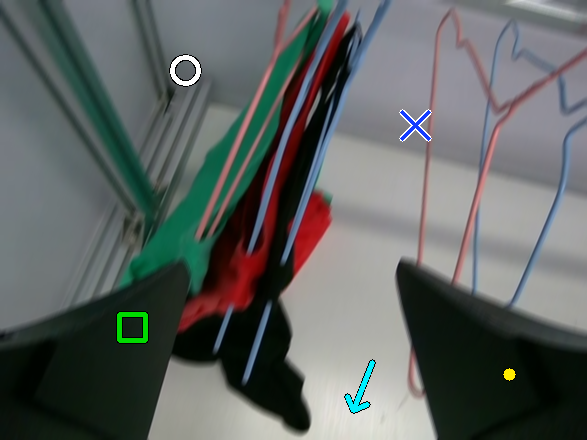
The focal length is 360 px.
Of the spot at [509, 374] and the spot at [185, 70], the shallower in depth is the spot at [509, 374].
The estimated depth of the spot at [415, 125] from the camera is 72 centimeters.
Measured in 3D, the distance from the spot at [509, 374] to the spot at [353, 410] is 53 centimeters.
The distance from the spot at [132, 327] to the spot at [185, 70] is 71 centimeters.
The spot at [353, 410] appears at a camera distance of 54 centimeters.
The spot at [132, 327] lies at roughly 10 centimeters from the camera.
